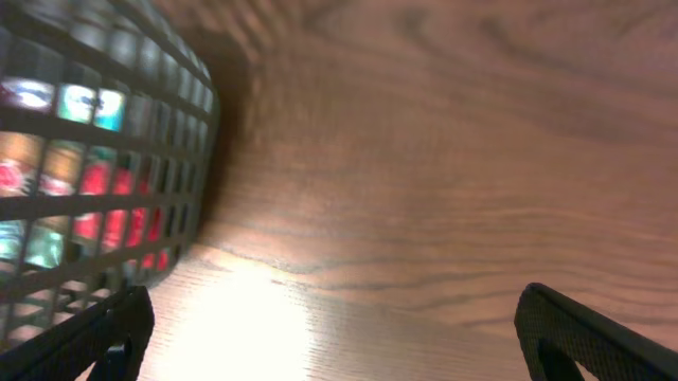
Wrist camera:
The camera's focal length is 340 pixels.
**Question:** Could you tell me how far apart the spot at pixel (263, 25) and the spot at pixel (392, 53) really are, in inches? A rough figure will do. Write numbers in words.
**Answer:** five inches

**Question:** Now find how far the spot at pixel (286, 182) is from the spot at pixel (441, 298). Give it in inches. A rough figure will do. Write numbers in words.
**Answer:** seven inches

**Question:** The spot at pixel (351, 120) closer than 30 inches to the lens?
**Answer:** yes

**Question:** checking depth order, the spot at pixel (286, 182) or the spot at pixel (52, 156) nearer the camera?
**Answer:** the spot at pixel (52, 156)

